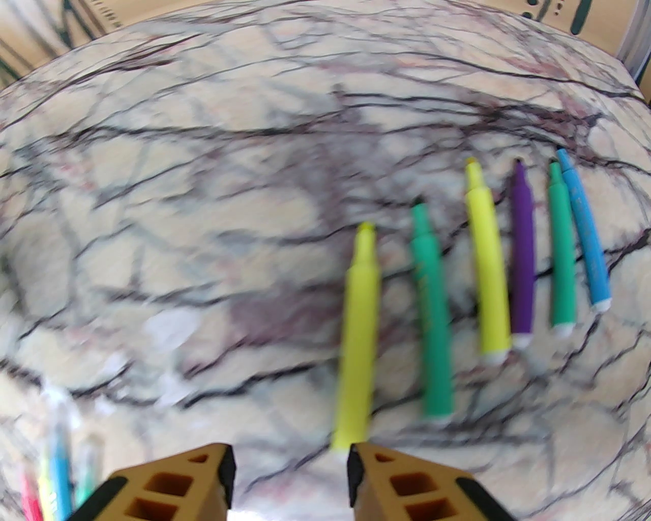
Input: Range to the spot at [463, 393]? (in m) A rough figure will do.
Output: 0.15 m
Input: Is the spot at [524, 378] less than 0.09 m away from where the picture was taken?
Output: No
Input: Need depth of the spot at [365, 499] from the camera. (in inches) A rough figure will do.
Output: 3 in
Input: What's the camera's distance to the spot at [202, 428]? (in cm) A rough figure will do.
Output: 17 cm
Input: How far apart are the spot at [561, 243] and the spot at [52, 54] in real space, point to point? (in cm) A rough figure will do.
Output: 72 cm
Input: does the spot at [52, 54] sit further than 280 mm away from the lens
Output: Yes
